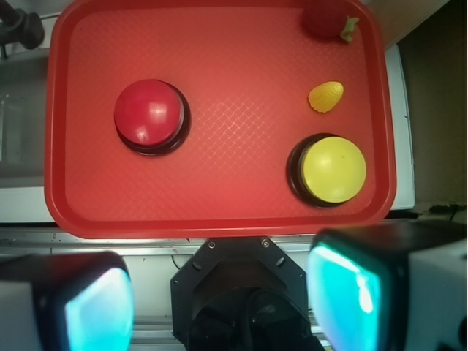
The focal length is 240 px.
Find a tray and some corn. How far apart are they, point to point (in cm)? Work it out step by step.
Tray: pixel (219, 211), depth ≈ 27.9 cm
Corn: pixel (325, 96), depth ≈ 25.7 cm
Difference across the image ≈ 17.1 cm
Depth difference = 27.9 - 25.7 = 2.2 cm
Total distance = √(difference across the image² + depth difference²) = √(17.1² + 2.2²) = 17.2 cm
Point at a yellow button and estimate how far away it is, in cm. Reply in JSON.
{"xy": [333, 170], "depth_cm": 24.5}
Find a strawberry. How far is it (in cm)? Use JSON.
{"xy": [325, 16], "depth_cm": 26.4}
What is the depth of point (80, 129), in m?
0.278
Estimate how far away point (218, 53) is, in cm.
28.5
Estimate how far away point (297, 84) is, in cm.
28.6
